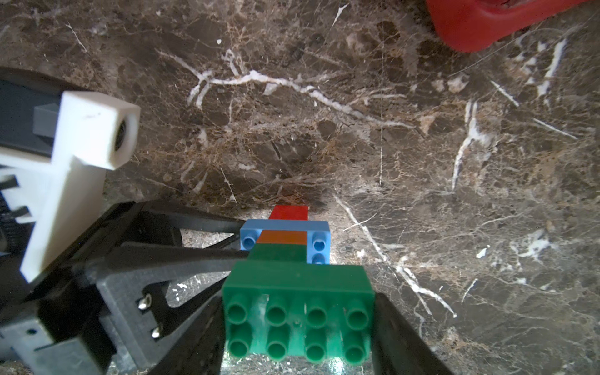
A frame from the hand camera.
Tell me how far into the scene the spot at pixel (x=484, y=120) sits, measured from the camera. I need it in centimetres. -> ~17.8 centimetres
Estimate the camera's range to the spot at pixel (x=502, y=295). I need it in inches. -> ~8.2 inches
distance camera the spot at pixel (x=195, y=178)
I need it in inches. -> ~8.1 inches
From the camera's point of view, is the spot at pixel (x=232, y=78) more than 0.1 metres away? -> Yes
